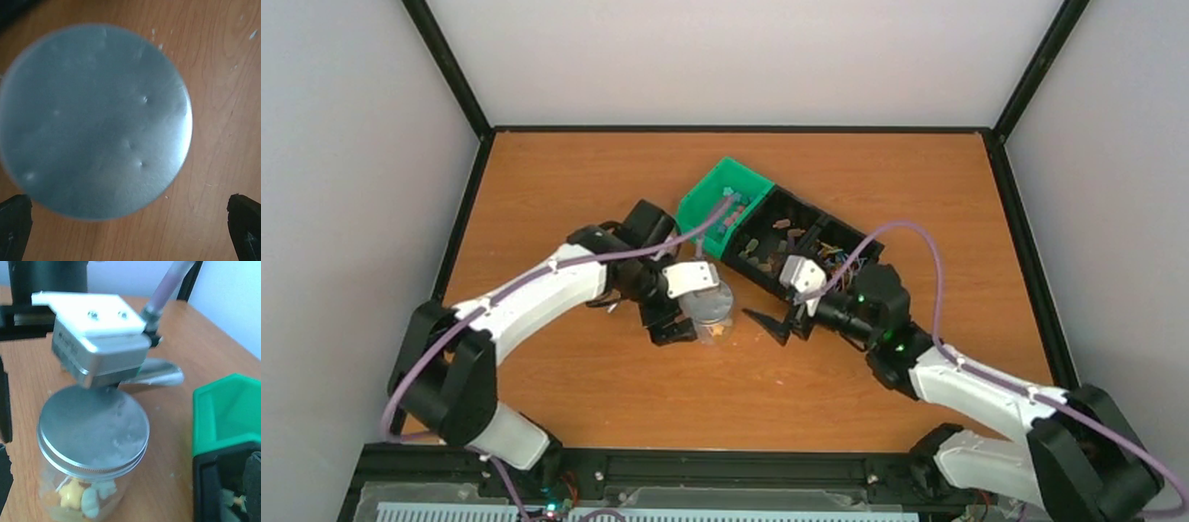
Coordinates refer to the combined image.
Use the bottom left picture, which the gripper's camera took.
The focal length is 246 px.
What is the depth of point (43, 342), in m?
0.425
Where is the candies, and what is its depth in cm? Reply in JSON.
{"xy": [77, 497], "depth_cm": 18.2}
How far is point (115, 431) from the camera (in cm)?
18.4
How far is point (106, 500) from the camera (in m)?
0.195
